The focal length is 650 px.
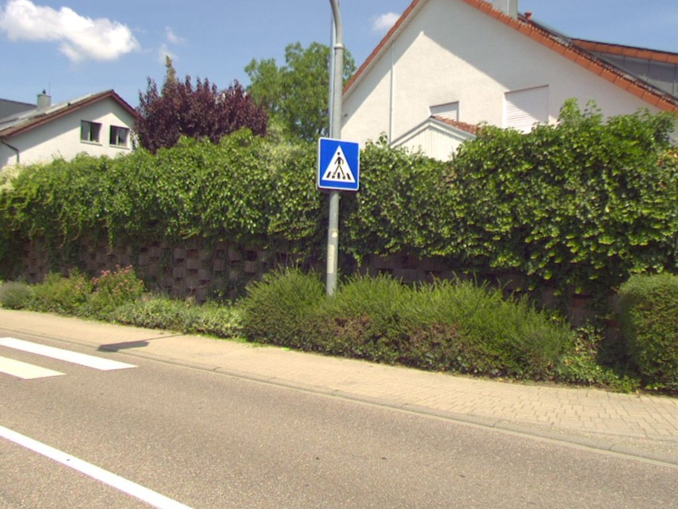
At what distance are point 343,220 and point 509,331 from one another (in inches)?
132

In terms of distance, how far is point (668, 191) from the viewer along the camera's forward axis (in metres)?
7.60

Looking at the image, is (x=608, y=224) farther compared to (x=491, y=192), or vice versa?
(x=491, y=192)

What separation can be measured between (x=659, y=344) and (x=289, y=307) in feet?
16.9

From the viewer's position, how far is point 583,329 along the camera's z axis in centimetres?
836

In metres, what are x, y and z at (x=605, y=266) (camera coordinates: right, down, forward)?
(3.21, 0.14, 8.03)

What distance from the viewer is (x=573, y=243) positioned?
828 centimetres

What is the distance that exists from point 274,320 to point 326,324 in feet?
3.42

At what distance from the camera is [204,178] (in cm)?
1235

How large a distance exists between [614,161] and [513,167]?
127cm

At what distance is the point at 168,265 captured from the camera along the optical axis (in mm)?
13993

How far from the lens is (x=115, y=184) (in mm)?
14499

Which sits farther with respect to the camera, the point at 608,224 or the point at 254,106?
the point at 254,106

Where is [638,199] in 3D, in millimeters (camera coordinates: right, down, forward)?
(3509, -636, 7796)

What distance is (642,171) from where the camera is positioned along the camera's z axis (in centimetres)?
776

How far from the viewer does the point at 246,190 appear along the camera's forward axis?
38.1ft

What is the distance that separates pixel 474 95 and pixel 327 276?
7.57 meters

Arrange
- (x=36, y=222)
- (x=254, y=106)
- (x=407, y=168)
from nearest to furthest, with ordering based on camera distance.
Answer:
(x=407, y=168) < (x=36, y=222) < (x=254, y=106)

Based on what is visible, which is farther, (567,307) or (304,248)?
(304,248)

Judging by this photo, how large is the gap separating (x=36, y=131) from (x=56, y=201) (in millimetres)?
22444

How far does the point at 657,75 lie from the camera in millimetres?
14673

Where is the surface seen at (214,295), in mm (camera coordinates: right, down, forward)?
(-2478, 800, 13003)

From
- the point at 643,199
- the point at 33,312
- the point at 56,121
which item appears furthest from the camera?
the point at 56,121
